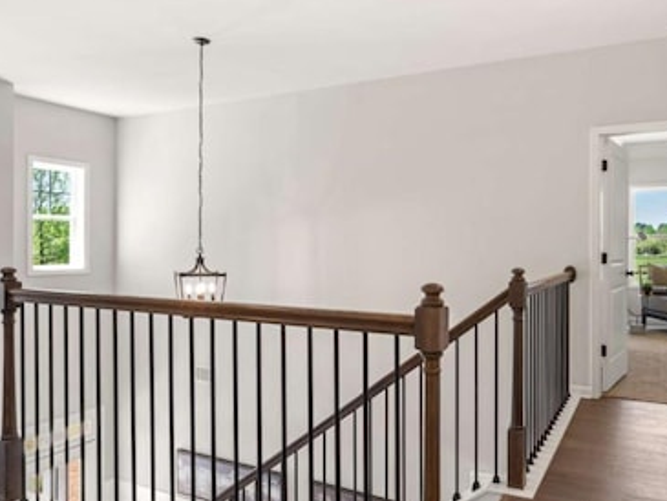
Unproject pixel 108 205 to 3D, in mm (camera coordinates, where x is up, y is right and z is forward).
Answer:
(525, -2575, 6980)

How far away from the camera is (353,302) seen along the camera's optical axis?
524cm

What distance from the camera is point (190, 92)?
578cm

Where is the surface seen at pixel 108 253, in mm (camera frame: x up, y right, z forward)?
(-29, -2589, 7021)

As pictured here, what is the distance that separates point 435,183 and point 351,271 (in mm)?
1147

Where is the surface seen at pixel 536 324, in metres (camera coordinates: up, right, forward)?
(-0.45, 1.23, 3.31)

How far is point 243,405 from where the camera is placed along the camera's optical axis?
19.6 ft

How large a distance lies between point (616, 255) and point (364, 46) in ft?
8.43

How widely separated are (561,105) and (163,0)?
9.34 feet

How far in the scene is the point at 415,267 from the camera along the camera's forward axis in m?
4.89

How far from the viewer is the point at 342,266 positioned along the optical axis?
5318 mm

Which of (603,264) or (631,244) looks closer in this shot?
(603,264)

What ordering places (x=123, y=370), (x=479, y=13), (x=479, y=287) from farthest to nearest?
(x=123, y=370) > (x=479, y=287) > (x=479, y=13)

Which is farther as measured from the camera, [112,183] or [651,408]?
[112,183]

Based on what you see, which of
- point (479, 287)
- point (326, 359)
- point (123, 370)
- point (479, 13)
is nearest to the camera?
point (479, 13)

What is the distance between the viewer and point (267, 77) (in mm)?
5167

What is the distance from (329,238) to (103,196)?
3050 mm

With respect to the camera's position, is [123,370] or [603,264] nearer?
[603,264]

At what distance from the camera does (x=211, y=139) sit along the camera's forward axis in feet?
20.6

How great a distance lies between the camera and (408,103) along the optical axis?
491cm

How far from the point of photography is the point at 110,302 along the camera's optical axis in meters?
2.28

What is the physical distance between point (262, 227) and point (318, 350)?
138 cm

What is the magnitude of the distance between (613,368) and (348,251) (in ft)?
8.15
